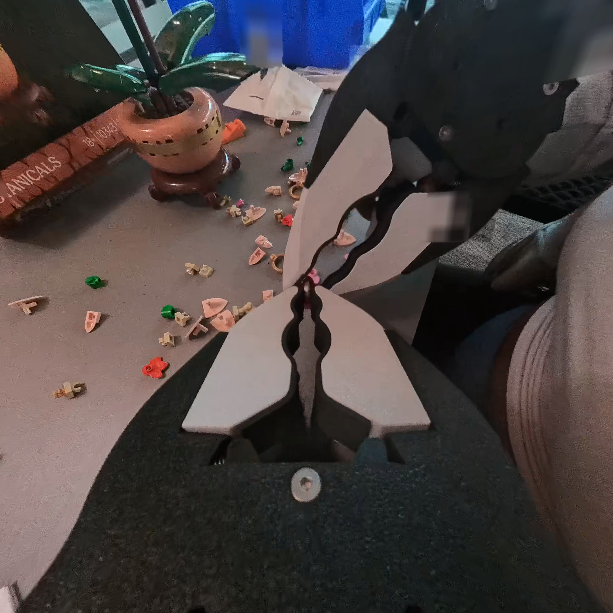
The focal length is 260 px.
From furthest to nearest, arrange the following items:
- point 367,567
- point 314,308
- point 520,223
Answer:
point 520,223, point 314,308, point 367,567

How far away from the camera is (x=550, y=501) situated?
0.484ft

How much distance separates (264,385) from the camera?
74 mm

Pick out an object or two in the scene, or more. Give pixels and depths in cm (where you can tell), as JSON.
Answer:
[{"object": "grey table", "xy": [99, 414], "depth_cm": 16.4}, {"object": "pale stem", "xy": [307, 288]}, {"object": "brick-built potted plant", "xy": [179, 132], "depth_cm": 19.7}, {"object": "white bag", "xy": [275, 96], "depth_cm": 32.1}]

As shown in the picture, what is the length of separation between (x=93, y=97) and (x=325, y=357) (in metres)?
0.326

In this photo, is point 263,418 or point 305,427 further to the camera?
point 305,427

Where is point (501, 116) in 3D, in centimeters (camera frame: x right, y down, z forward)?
(8.1, -7.9, 10.7)

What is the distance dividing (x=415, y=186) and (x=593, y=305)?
0.117 metres

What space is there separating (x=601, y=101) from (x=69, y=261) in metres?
0.410

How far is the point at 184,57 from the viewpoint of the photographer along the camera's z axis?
20.3 centimetres

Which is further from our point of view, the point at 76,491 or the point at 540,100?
the point at 76,491

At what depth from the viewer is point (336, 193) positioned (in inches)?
4.81

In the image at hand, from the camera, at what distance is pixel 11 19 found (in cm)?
19.5

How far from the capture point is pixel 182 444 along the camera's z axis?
0.199 ft

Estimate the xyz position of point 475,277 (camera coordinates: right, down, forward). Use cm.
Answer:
(22.5, -3.9, 34.2)

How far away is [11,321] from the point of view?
0.656 ft

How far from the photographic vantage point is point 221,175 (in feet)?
0.806

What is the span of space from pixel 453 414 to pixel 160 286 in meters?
0.219
